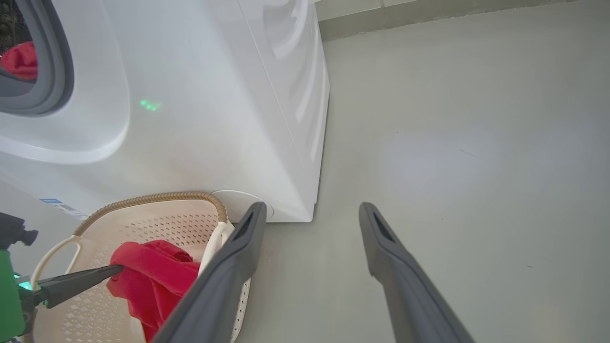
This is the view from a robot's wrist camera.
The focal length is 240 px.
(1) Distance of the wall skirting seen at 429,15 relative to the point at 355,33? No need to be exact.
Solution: 23 centimeters
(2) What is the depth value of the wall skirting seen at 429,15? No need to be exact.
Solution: 71 centimeters
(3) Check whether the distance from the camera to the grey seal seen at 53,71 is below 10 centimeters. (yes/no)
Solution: no
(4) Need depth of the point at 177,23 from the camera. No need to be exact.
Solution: 16 centimeters
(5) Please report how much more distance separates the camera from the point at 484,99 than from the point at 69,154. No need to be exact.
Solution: 14 centimeters
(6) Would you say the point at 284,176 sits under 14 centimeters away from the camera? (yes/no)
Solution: no
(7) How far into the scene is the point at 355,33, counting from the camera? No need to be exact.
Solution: 78 centimeters
